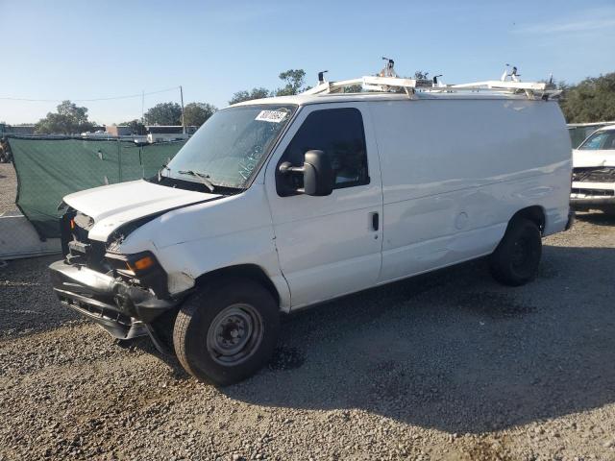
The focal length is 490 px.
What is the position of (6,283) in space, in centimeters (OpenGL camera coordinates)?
(-383, -68, -623)

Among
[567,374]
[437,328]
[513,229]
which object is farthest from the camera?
[513,229]

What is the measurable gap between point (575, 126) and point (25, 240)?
53.3 feet

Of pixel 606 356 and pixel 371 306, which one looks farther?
pixel 371 306

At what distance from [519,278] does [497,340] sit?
63.8 inches

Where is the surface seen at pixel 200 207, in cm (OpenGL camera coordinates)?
(-77, 16, -352)

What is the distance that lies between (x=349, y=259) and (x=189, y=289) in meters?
1.44

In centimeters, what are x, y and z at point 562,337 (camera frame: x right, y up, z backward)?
(232, -98, -446)

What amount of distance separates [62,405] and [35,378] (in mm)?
576

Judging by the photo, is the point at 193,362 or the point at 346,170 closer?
the point at 193,362

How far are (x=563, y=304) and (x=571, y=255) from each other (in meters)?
2.22

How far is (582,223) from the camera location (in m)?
9.46

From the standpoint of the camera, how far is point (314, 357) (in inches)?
166

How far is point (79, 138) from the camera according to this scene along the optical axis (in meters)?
8.20

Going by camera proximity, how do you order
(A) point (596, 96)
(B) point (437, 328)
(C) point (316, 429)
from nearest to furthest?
1. (C) point (316, 429)
2. (B) point (437, 328)
3. (A) point (596, 96)

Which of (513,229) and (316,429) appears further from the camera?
(513,229)

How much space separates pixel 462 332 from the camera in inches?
183

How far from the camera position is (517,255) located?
5809mm

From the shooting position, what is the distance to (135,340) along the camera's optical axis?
15.1ft

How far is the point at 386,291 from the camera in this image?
5.80m

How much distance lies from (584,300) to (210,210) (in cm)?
426

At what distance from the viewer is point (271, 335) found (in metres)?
3.92

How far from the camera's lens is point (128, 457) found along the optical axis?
3021 millimetres
